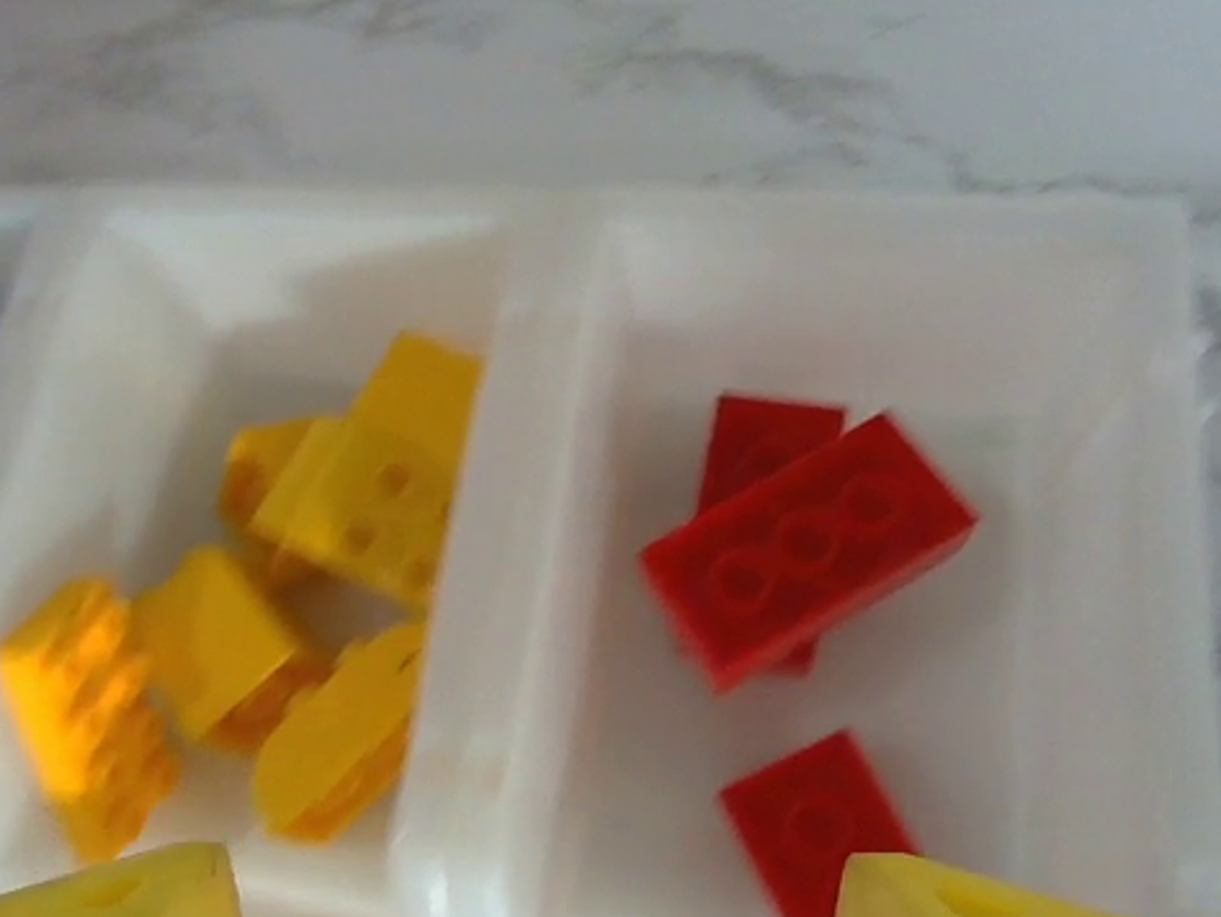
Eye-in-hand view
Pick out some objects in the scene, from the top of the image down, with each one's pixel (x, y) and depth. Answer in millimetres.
yellow toy brick: [421, 390], 256 mm
red toy brick: [750, 439], 244 mm
yellow toy brick: [258, 454], 264 mm
yellow toy brick: [356, 501], 242 mm
red toy brick: [761, 573], 212 mm
yellow toy brick: [225, 658], 242 mm
yellow toy brick: [341, 745], 230 mm

